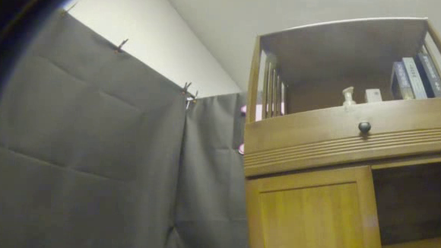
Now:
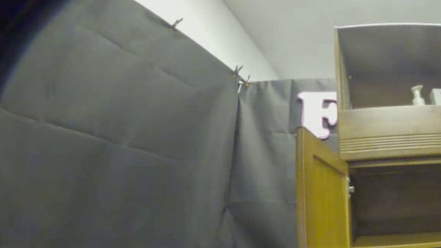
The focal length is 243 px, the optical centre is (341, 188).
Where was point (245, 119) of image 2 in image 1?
[190, 136]
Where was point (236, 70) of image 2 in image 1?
[185, 87]
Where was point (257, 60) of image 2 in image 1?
[217, 76]
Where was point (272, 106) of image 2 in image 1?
[217, 122]
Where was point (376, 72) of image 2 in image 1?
[314, 78]
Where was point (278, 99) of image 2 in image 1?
[223, 114]
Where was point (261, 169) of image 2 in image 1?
[206, 186]
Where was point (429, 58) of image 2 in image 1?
[365, 56]
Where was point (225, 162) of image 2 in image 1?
[170, 181]
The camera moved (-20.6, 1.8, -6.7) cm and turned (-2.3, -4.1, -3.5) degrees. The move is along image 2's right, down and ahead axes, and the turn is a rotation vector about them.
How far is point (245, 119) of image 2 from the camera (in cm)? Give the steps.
In image 1: (190, 136)
Lens distortion: too large to triangulate
Depth ~ 137.3 cm
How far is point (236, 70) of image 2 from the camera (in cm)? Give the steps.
In image 1: (185, 87)
Lens distortion: too large to triangulate
Depth ~ 146.3 cm
